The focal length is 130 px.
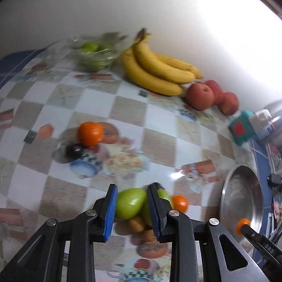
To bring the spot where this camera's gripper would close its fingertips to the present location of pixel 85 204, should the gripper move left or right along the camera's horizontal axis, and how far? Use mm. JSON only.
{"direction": "left", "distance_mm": 66}

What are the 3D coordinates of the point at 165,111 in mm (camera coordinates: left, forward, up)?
(-54, 280, 64)

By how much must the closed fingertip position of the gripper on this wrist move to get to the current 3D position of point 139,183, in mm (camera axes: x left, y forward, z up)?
(-9, 70, -19)

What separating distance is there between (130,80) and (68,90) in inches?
5.92

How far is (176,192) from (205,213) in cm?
8.0

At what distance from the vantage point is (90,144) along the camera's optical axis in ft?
0.597

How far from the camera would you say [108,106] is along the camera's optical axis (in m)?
0.242

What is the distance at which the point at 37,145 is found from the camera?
6.71 inches

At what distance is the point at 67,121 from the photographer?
0.206 meters

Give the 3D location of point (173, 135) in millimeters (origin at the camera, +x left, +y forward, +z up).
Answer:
(-63, 256, 10)

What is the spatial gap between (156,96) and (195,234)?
11.22 inches

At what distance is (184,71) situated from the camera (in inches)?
10.97

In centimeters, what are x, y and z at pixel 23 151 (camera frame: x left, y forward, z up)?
(19.3, 15.7, -1.3)

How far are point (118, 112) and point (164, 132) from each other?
9.5 cm

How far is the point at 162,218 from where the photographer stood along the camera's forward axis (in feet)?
0.223

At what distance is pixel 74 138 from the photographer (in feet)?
0.646

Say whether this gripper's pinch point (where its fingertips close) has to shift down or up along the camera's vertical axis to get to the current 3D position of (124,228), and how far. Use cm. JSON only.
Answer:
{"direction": "down", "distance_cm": 7.7}

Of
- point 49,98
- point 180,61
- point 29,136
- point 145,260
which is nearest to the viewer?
point 145,260

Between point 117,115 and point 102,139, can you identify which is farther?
point 117,115

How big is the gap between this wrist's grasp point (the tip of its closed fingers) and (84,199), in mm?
84

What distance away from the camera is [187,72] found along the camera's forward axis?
282mm

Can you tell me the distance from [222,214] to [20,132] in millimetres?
394

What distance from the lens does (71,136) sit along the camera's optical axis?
19.7 cm

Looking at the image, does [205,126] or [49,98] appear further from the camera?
[205,126]

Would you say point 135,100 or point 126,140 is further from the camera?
point 135,100

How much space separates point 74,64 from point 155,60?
214mm

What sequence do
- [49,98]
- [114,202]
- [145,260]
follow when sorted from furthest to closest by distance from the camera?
[49,98] → [145,260] → [114,202]
